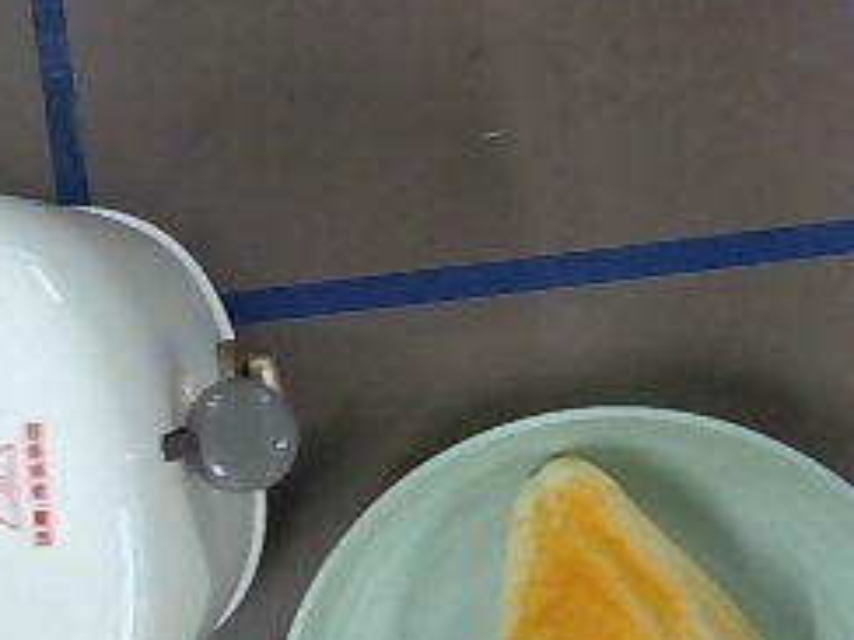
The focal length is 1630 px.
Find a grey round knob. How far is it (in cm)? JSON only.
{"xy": [243, 431], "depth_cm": 34.3}
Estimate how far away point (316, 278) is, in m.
0.484
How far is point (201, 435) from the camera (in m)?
0.343
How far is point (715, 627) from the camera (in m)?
0.444
